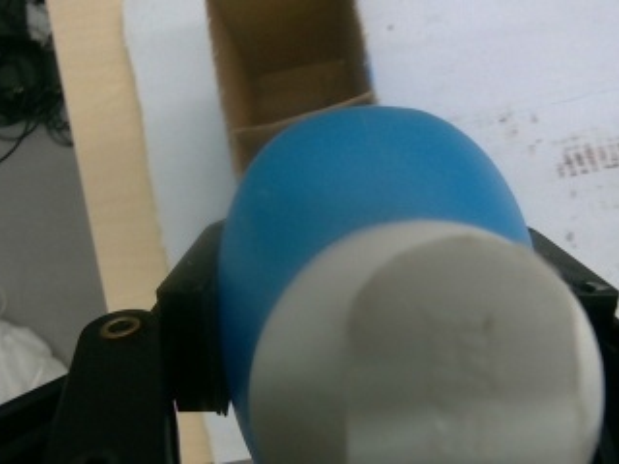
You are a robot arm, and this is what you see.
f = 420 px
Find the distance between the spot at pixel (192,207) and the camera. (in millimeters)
Maybe 439 mm.
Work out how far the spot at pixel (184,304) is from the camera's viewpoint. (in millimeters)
It's 79 mm away.
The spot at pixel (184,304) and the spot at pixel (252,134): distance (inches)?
It's about 8.1 in.
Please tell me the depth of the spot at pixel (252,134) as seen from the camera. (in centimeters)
Its depth is about 26.9 cm.
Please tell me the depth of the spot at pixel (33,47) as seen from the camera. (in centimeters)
111.2 cm, roughly.
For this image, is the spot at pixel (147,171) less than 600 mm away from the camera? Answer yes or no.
yes
